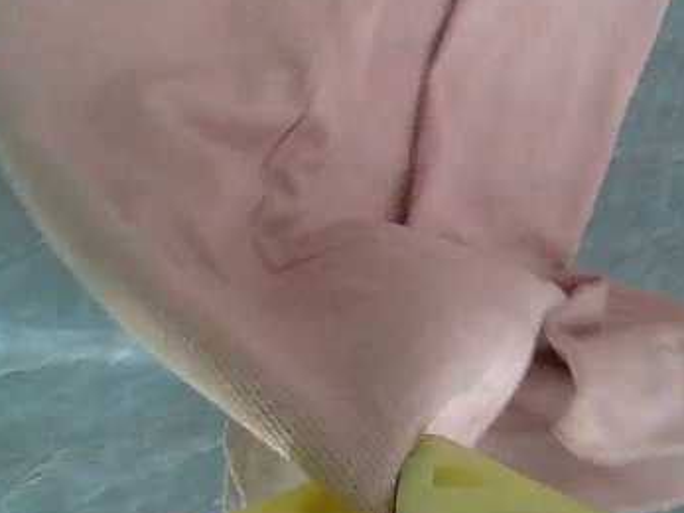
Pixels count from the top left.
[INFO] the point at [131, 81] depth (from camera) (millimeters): 197
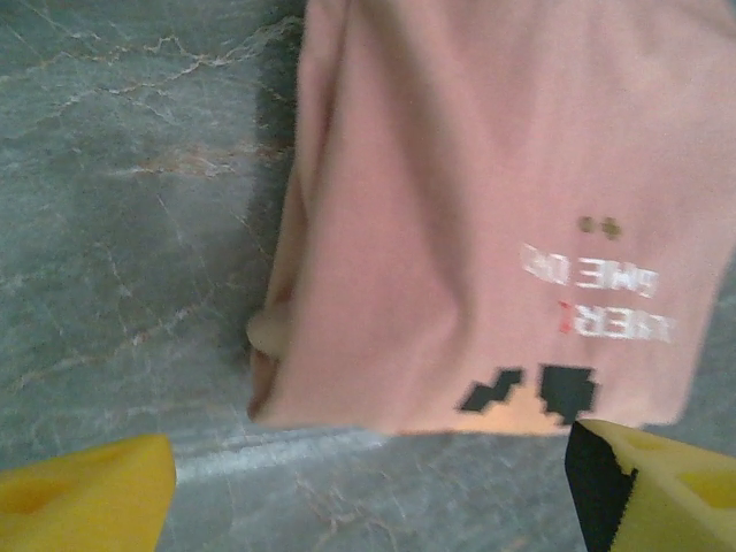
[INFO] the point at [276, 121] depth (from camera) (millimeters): 154
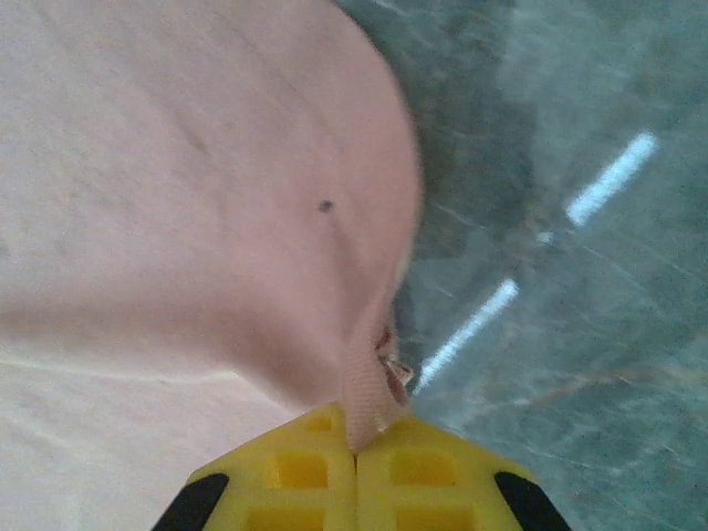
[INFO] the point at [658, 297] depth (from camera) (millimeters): 111
